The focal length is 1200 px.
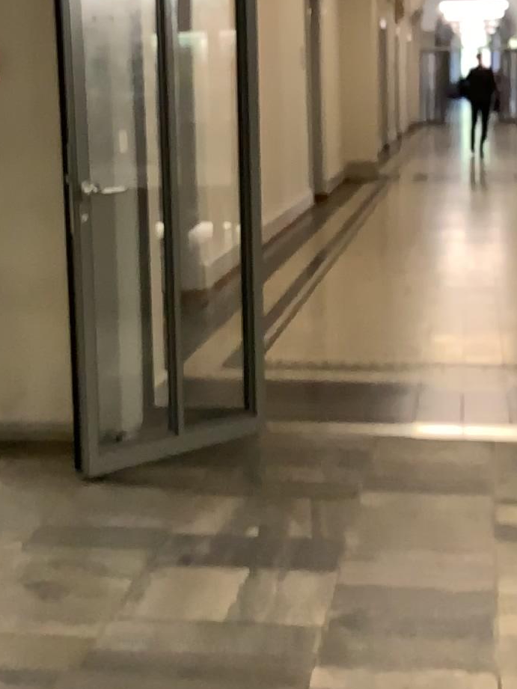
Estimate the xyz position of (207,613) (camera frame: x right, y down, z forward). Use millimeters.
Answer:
(-135, 727, 3364)

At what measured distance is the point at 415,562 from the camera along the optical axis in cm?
362

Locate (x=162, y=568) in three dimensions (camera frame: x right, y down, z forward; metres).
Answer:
(-0.28, 0.66, 3.66)

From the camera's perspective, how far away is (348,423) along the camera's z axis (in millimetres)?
4815

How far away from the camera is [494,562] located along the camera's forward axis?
11.8ft

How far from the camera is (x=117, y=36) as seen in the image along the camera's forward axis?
4149 millimetres

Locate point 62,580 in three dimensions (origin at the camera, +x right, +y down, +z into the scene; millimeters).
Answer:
(-569, 679, 3604)

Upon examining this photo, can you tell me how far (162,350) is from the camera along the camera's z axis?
4.59 m

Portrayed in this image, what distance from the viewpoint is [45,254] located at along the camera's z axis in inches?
188

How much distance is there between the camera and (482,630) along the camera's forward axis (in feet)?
10.5

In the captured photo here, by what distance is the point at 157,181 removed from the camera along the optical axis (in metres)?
4.39

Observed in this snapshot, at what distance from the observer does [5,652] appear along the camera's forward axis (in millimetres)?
3179

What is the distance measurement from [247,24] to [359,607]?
2301 mm
